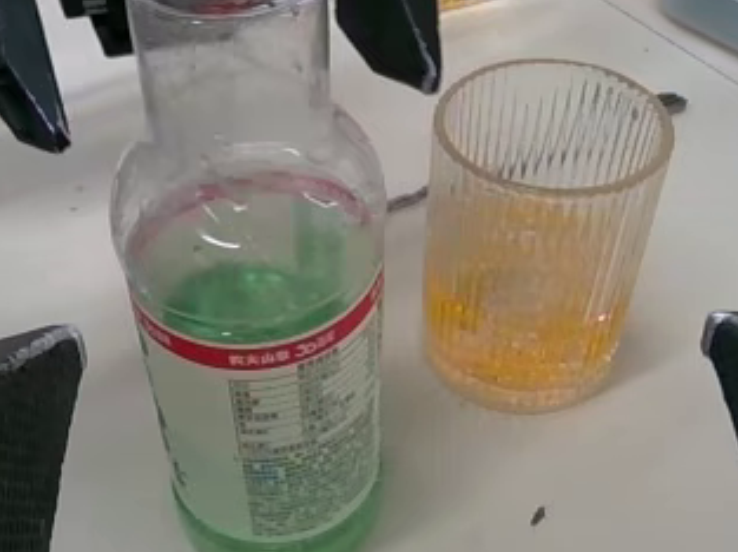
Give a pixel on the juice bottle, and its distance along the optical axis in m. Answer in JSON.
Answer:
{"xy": [255, 345], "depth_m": 0.198}

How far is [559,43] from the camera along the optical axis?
48.4 centimetres

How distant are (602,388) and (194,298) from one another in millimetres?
178

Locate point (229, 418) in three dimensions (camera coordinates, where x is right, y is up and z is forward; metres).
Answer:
(-0.032, -0.033, 0.213)

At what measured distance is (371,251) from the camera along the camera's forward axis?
20.4 cm

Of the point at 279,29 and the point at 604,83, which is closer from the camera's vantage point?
the point at 279,29

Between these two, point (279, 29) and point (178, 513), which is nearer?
point (279, 29)

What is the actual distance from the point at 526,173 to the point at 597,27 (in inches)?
8.45

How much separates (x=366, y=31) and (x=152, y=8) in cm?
7.9

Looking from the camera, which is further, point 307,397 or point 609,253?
point 609,253

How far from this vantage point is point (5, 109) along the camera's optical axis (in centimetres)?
17.9

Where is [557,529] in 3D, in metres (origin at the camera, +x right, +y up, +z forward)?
(0.056, -0.076, 0.282)

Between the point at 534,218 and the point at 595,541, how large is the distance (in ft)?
0.327

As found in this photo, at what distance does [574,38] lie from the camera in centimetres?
48.8

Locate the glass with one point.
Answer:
[545, 258]

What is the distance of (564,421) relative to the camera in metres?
0.312

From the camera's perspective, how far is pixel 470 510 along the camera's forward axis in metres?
0.286

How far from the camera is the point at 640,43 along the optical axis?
0.485 meters

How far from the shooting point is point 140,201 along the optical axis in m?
0.189
